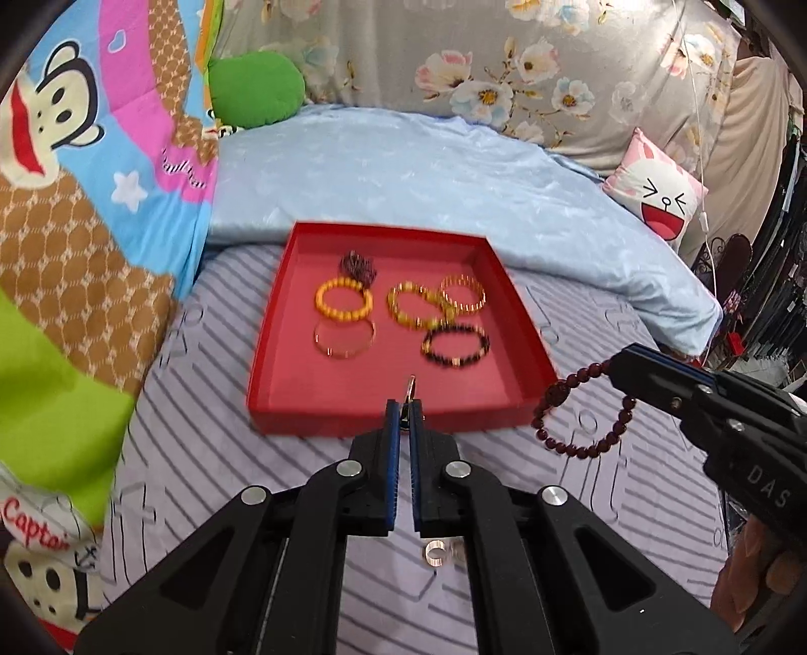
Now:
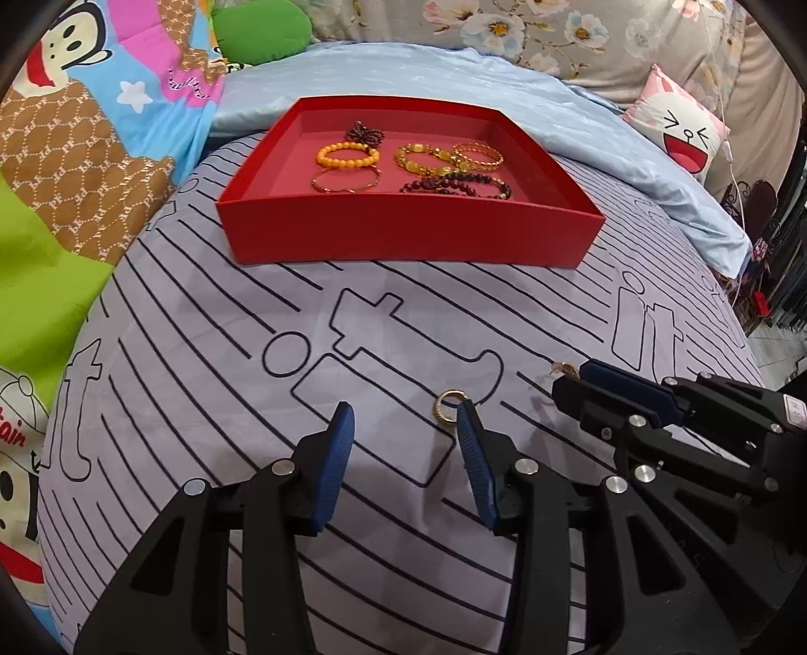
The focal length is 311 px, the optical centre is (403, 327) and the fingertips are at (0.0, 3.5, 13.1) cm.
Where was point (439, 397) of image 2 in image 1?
[426, 548]
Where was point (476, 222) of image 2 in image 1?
[457, 408]
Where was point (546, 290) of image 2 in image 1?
[510, 452]
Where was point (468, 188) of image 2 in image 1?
[452, 351]
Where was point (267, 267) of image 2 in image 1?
[286, 439]
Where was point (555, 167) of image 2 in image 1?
[528, 320]
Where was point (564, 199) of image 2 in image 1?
[534, 361]
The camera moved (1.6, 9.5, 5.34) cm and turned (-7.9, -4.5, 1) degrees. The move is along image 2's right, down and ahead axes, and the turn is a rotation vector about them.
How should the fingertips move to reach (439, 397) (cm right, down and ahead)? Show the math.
Same point in image 1: (426, 548)
Lens distortion: too large to triangulate
Depth by eye: about 14.1 cm
Right of the camera = (x - centre x) * depth / focal length = (439 - 403) * 14.1 / 311 = 1.6 cm
Down from the camera = (y - centre y) * depth / focal length = (397 - 327) * 14.1 / 311 = 3.2 cm
Offset = (right, down, depth) - fingertips = (1.6, 3.2, 14.1) - (0.0, 3.5, 13.1) = (1.6, -0.3, 1.0) cm
If I closed now, would that point be between the fingertips? maybe
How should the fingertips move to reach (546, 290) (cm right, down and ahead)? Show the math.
Same point in image 1: (510, 452)
Lens distortion: too large to triangulate
Depth by eye: about 19.0 cm
Right of the camera: about 9.5 cm
Down from the camera: about -2.4 cm
Offset = (right, down, depth) - fingertips = (9.5, -2.4, 19.0) - (0.0, 3.5, 13.1) = (9.5, -5.9, 5.9) cm
If I closed now, would that point be between the fingertips? no
